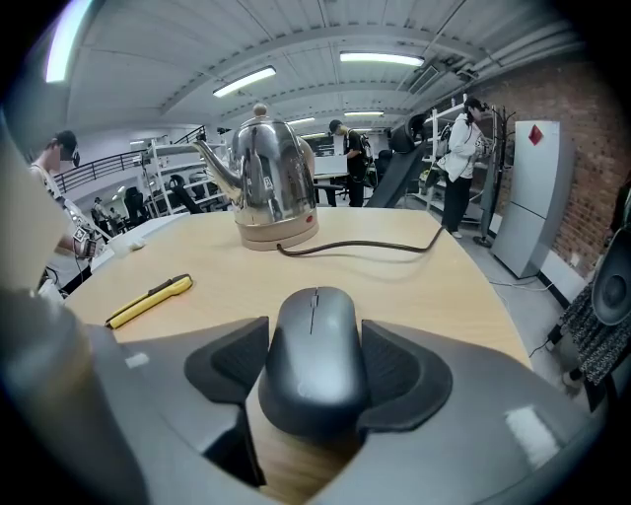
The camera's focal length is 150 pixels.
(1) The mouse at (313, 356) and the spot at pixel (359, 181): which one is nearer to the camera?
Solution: Going with the mouse at (313, 356).
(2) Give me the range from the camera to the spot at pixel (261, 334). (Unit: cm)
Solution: 8.3 centimeters from the camera.
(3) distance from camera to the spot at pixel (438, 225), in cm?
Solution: Roughly 26.4 centimeters.
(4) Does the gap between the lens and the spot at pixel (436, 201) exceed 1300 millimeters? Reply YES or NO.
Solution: YES
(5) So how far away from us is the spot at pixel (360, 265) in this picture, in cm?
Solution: That's 18.3 centimeters.
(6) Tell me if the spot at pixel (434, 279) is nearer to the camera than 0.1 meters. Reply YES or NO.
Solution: NO
